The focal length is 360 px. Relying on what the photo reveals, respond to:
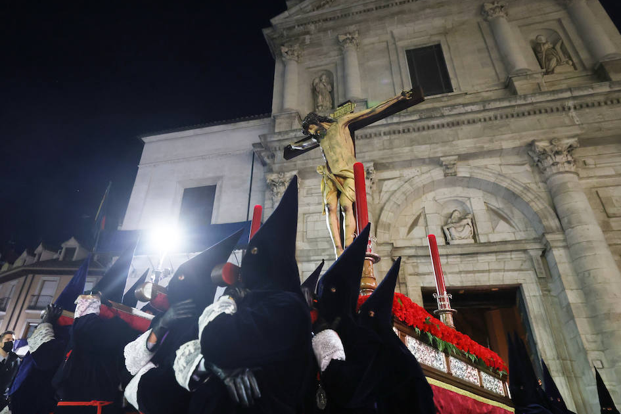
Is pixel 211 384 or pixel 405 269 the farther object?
pixel 405 269

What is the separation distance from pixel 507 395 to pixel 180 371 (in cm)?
466

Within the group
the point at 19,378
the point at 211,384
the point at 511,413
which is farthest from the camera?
the point at 511,413

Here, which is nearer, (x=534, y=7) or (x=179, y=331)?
(x=179, y=331)

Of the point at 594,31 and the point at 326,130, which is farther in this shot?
the point at 594,31

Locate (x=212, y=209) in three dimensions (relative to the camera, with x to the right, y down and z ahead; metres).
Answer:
(-3.99, 0.04, 13.94)

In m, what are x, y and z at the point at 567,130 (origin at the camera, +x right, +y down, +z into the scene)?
(7.22, -2.27, 10.85)

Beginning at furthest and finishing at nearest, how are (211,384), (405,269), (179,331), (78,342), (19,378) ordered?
(405,269)
(19,378)
(78,342)
(179,331)
(211,384)

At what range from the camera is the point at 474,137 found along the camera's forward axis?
11303mm

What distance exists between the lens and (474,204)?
11122 millimetres

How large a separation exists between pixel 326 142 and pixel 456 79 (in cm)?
983

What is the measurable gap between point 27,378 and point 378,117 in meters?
5.81

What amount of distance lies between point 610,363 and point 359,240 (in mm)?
8610

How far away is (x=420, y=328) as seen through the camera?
12.1 feet

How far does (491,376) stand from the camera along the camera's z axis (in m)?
4.83

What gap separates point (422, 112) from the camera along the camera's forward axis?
452 inches

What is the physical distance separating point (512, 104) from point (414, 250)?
532 cm

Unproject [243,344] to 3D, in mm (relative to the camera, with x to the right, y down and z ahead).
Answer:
(-344, 667, 1802)

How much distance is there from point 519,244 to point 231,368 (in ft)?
33.8

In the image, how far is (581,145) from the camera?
435 inches

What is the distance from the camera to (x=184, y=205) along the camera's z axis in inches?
564

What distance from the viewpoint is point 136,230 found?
13642 mm

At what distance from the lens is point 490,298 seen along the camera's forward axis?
1115 centimetres
